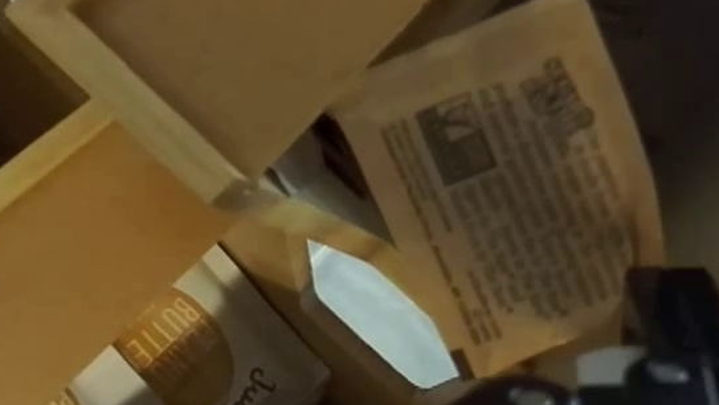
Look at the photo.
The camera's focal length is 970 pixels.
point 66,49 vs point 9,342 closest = Point 66,49.
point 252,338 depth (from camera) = 333 millimeters.
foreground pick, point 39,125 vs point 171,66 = Point 171,66.
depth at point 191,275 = 323 millimeters.
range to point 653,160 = 323 millimeters.
